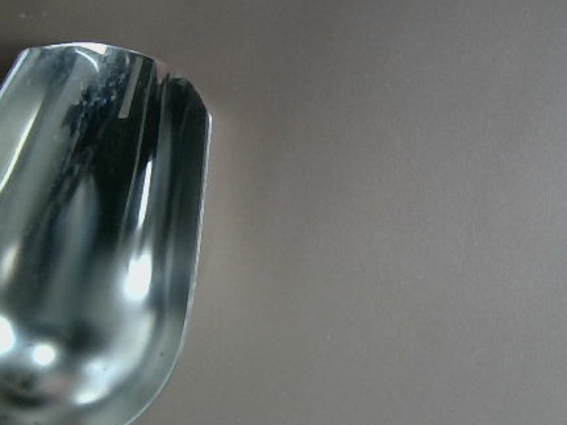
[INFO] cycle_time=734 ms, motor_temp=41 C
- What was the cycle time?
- The cycle time was 734 ms.
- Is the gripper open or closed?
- I can't tell, because no gripper fingers can be clearly seen.
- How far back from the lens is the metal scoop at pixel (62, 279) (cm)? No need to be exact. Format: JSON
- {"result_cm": 23}
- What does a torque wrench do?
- It tightens a bolt or nut to a chosen amount of torque.
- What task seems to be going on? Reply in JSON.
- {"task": "unclear, possibly scooping or handling a metal scoop"}
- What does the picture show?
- A shiny, curved metal scoop is at the left of the view, over a plain grey-brown surface.
